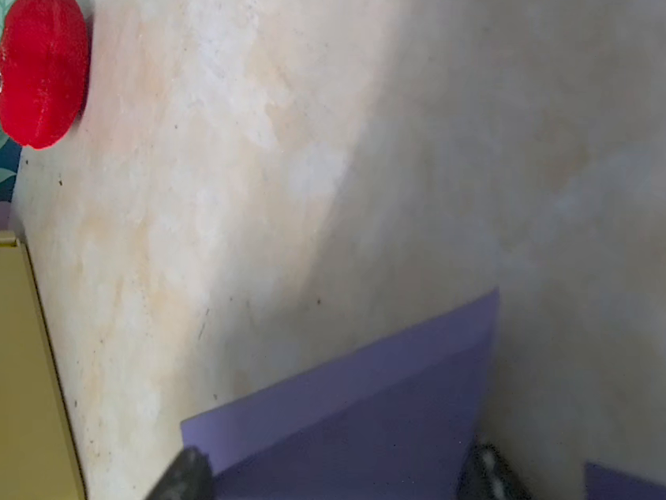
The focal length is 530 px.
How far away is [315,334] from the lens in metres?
0.141

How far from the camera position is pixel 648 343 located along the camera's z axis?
84mm

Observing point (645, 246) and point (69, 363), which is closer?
point (645, 246)

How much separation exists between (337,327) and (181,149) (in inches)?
3.86

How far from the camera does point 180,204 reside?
0.642 ft

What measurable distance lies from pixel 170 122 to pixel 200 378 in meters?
0.089

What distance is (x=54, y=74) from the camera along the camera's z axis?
0.250 m

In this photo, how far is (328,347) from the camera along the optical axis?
5.39 inches

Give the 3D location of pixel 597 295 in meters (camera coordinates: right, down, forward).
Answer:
(0.043, 0.006, 0.089)

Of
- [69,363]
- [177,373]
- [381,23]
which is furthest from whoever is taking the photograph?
[69,363]

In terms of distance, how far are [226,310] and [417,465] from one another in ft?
0.289

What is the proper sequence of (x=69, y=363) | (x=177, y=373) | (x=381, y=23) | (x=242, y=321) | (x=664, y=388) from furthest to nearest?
1. (x=69, y=363)
2. (x=177, y=373)
3. (x=242, y=321)
4. (x=381, y=23)
5. (x=664, y=388)

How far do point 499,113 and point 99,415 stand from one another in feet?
0.765

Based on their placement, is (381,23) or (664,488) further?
(381,23)

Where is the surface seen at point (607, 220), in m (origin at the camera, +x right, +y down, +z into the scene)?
(0.044, -0.005, 0.087)

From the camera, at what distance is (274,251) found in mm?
153

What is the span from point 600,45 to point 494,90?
0.020 m

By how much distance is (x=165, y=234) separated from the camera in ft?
0.669

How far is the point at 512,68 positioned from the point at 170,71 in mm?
146

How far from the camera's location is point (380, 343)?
0.122m

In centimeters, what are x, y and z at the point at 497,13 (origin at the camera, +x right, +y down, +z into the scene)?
(3.2, -4.3, 9.8)

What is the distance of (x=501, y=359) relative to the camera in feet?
0.335

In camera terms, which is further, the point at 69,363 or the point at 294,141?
the point at 69,363
